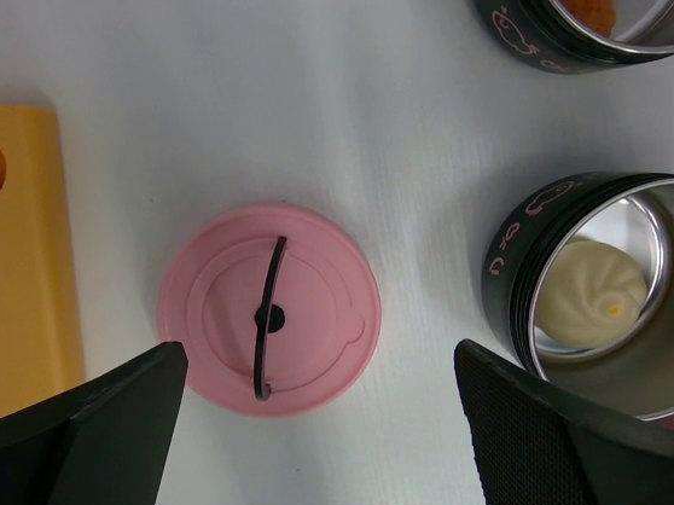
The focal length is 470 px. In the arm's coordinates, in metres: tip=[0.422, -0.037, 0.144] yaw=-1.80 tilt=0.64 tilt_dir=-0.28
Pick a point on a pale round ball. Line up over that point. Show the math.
Pale round ball: at (592, 300)
Where the gripper would land: (311, 279)
Gap right in the image ≈ 0.143 m
Gap up in the image ≈ -0.008 m
Image right, in the arm's axes = (cos(yaw), sin(yaw)) = (cos(-1.80), sin(-1.80)) = (-0.227, -0.974)
Image up, in the arm's axes = (-sin(yaw), cos(yaw)) = (0.974, -0.227)
Move = gap right * image right + gap up * image up = 0.143 * (-0.227, -0.974) + (-0.008) * (0.974, -0.227) = (-0.040, -0.137) m
Target = tip + move = (0.422, -0.037) + (-0.040, -0.137) = (0.382, -0.174) m
Length of the move = sqrt((-0.040)^2 + (-0.137)^2) = 0.143 m
Lined up before the move (within 0.02 m)? 0.143 >= 0.02, so no
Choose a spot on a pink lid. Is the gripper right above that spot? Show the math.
Pink lid: at (319, 272)
Where the gripper would land: (311, 279)
Gap right in the image ≈ 0.004 m
Gap up in the image ≈ 0.004 m
Image right, in the arm's axes = (cos(yaw), sin(yaw)) = (cos(-1.80), sin(-1.80)) = (-0.227, -0.974)
Image up, in the arm's axes = (-sin(yaw), cos(yaw)) = (0.974, -0.227)
Move = gap right * image right + gap up * image up = 0.004 * (-0.227, -0.974) + 0.004 * (0.974, -0.227) = (0.003, -0.005) m
Target = tip + move = (0.422, -0.037) + (0.003, -0.005) = (0.425, -0.042) m
Length of the move = sqrt(0.003^2 + (-0.005)^2) = 0.006 m
Lined up (within 0.02 m)? 0.006 < 0.02, so yes
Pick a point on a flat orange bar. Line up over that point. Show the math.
Flat orange bar: at (5, 254)
Where the gripper would land: (311, 279)
Gap right in the image ≈ -0.153 m
Gap up in the image ≈ 0.019 m
Image right, in the arm's axes = (cos(yaw), sin(yaw)) = (cos(-1.80), sin(-1.80)) = (-0.227, -0.974)
Image up, in the arm's axes = (-sin(yaw), cos(yaw)) = (0.974, -0.227)
Move = gap right * image right + gap up * image up = -0.153 * (-0.227, -0.974) + 0.019 * (0.974, -0.227) = (0.053, 0.145) m
Target = tip + move = (0.422, -0.037) + (0.053, 0.145) = (0.475, 0.108) m
Length of the move = sqrt(0.053^2 + 0.145^2) = 0.154 m
Lined up before the move (within 0.02 m)? 0.154 >= 0.02, so no
